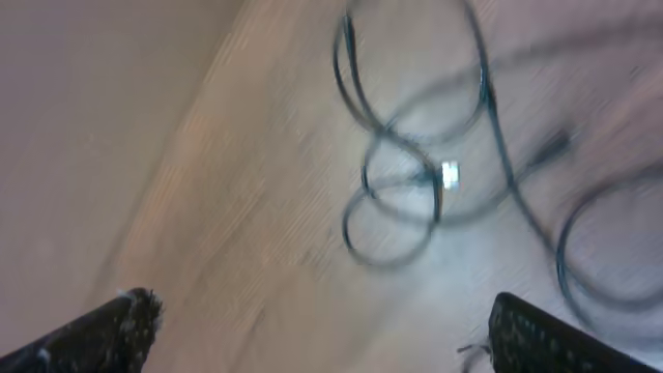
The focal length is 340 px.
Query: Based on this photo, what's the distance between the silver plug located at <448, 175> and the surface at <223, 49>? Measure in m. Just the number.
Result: 0.309
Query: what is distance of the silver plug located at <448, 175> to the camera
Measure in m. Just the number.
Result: 0.316
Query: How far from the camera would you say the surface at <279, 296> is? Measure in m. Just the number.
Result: 0.413
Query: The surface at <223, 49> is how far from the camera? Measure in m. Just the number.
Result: 0.417
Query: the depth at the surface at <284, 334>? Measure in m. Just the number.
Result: 0.415
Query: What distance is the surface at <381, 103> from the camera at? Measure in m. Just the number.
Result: 0.337
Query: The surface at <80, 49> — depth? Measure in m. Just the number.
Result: 0.312
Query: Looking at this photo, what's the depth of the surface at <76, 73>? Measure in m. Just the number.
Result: 0.324
